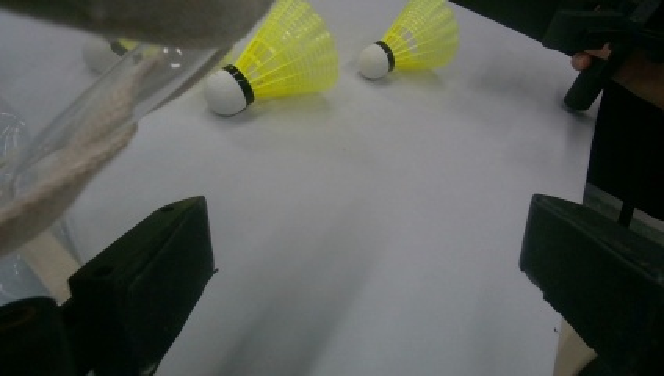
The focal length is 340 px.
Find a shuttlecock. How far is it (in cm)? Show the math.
Position in the image: (418, 44)
Edge pixels: (372, 44), (457, 27)
Apparent span = √((457 − 372)² + (44 − 27)²) = 87 px
Physical span ≈ 7.1 cm
Distance = focal length × physical span ÷ apparent span = 340 × 7.1 ÷ 87 = 27.7 cm
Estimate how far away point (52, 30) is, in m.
0.228
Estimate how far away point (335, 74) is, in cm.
22.2
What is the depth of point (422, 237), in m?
0.184
